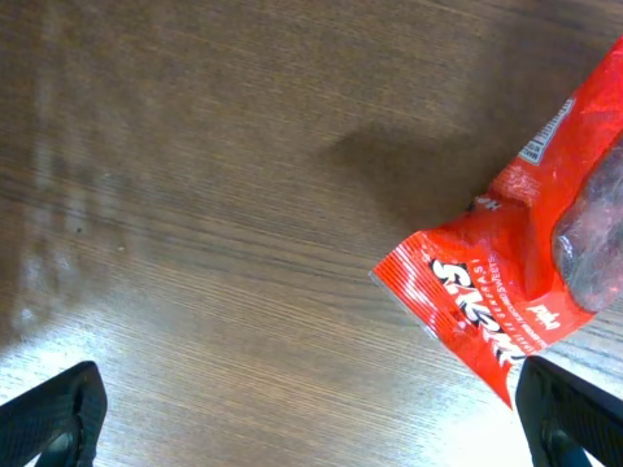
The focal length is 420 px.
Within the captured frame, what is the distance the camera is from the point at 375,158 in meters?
0.23

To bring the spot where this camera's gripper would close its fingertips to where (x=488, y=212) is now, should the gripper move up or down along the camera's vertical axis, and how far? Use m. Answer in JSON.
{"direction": "up", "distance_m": 0.044}

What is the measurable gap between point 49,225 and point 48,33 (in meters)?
0.11

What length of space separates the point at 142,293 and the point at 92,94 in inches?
4.82

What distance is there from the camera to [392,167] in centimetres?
23.1

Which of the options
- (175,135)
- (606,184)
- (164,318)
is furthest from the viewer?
(164,318)

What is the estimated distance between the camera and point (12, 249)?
0.27 metres

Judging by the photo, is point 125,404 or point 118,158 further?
point 125,404

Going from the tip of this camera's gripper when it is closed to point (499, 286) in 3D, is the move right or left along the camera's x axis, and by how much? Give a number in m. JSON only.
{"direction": "right", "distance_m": 0.081}

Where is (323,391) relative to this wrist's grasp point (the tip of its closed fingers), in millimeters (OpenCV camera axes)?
(8, 66, 172)

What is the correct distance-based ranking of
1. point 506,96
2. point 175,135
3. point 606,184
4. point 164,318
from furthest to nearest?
point 164,318 → point 175,135 → point 506,96 → point 606,184

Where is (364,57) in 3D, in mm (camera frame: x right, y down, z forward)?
(28, -92, 220)

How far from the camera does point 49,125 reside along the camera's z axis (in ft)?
0.82

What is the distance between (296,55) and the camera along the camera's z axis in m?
0.22

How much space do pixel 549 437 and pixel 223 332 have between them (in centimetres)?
21.2

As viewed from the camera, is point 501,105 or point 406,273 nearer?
point 406,273

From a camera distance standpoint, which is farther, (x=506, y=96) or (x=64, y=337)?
(x=64, y=337)

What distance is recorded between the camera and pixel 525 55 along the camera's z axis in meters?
0.21

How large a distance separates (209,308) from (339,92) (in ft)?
0.49

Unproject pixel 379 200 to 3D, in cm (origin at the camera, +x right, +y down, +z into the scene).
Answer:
(3.8, -1.8, 23.6)

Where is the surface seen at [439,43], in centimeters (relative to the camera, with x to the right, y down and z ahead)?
(6.5, -9.7, 21.4)

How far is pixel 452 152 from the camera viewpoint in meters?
0.23

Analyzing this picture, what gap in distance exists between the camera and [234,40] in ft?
0.74

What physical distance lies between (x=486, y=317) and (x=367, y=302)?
0.08m

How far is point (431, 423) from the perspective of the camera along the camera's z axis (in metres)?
0.26

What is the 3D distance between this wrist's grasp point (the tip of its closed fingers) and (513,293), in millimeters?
121

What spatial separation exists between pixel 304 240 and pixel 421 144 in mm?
84
